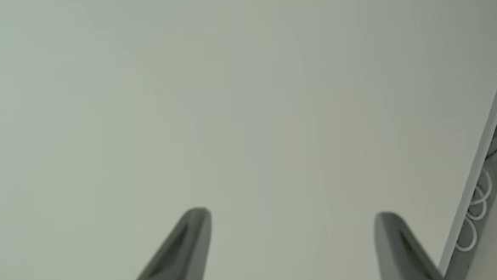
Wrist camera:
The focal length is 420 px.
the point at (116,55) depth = 641 millimetres
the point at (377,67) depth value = 647 millimetres
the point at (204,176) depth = 694 millimetres
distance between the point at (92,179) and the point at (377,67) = 485 millimetres
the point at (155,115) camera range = 665 millimetres
